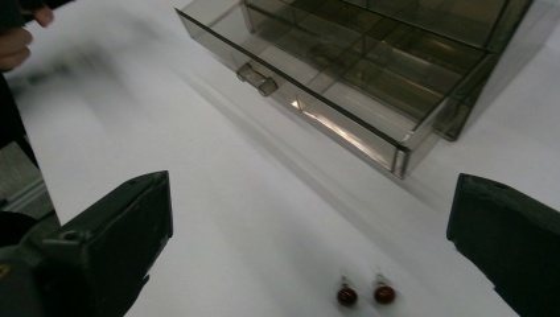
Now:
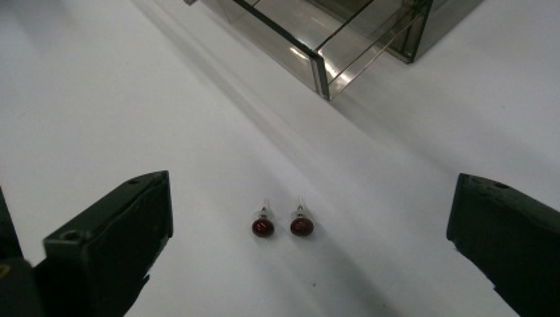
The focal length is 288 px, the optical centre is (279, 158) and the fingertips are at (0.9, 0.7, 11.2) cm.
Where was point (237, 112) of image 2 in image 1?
[302, 186]
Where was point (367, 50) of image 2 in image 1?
[427, 138]
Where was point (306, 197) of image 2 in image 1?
[381, 265]
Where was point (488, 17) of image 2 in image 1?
[511, 102]
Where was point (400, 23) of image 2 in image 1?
[451, 113]
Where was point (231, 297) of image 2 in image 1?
out of view
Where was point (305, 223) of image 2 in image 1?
[389, 292]
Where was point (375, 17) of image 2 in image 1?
[438, 113]
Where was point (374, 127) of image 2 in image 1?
[432, 198]
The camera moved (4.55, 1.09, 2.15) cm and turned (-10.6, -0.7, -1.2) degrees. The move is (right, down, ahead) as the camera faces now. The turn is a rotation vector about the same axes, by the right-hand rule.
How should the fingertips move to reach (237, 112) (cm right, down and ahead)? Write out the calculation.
Match in image 1: (302, 186)
Lens distortion: small
Corrected for the turn = (302, 186) rotated by (10.6, 0.7, 1.2) degrees = (305, 133)
Parallax in x = 305 - 237 = 68 px
Pixels from centre = 305 - 279 = 26 px
Depth = (focal length · move right - pixels from centre · move ahead) / parallax = (288 · 4.55 - 26 · 2.15) / 68 = (1310.4 - 55.9) / 68 = 1254.5 / 68 = 18.4 cm
Right of the camera = (x - centre x) · depth / focal length = (237 - 279) · 18.4 / 288 = -2.7 cm
Down from the camera = (y - centre y) · depth / focal length = (112 - 158) · 18.4 / 288 = -2.9 cm
Offset = (right, down, depth) - fingertips = (-2.7, -2.9, 18.4) - (0.9, 0.7, 11.2) = (-3.6, -3.6, 7.2) cm
Between the fingers? no
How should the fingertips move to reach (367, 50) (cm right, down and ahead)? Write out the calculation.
Match in image 1: (427, 138)
Lens distortion: small
Corrected for the turn = (427, 138) rotated by (10.6, 0.7, 1.2) degrees = (437, 86)
Parallax in x = 437 - 367 = 70 px
Pixels from centre = 437 - 279 = 158 px
Depth = (focal length · move right - pixels from centre · move ahead) / parallax = (288 · 4.55 - 158 · 2.15) / 70 = (1310.4 - 339.7) / 70 = 970.7 / 70 = 13.9 cm
Right of the camera = (x - centre x) · depth / focal length = (367 - 279) · 13.9 / 288 = 4.2 cm
Down from the camera = (y - centre y) · depth / focal length = (50 - 158) · 13.9 / 288 = -5.2 cm
Offset = (right, down, depth) - fingertips = (4.2, -5.2, 13.9) - (0.9, 0.7, 11.2) = (3.3, -5.9, 2.7) cm
Between the fingers? no
